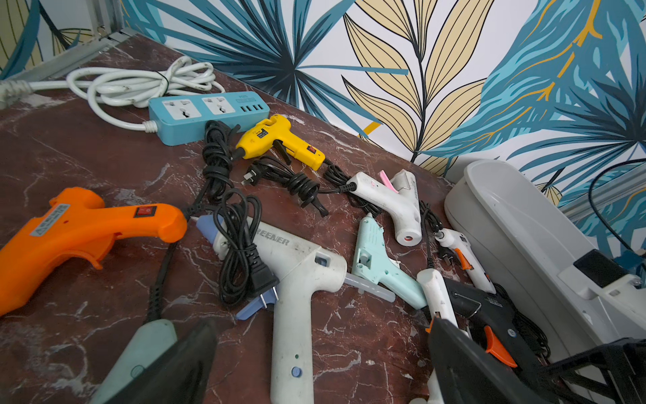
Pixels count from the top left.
Gripper needs to go left or right to reach the big off-white glue gun @ (x=297, y=280)?
Options: left | right
Answer:
left
Teleop check — nudging the hand 25 centimeters forward, would it still be short of the big off-white glue gun @ (x=297, y=280)?
Options: No | Yes
Answer:
No
